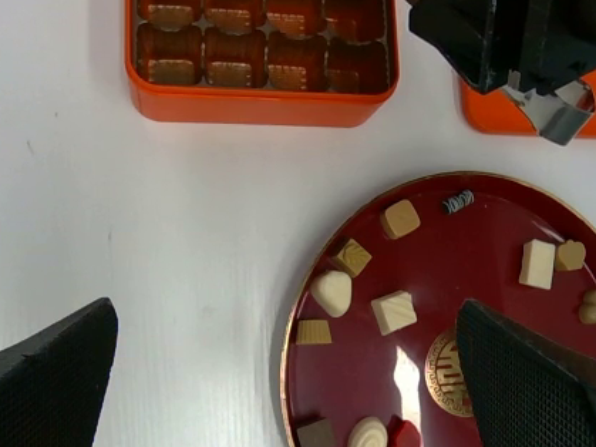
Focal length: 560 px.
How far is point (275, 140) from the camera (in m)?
0.420
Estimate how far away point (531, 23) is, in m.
0.220
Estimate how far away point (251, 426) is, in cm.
39.1
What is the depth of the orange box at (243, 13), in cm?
38.1
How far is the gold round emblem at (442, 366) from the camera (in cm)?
41.3
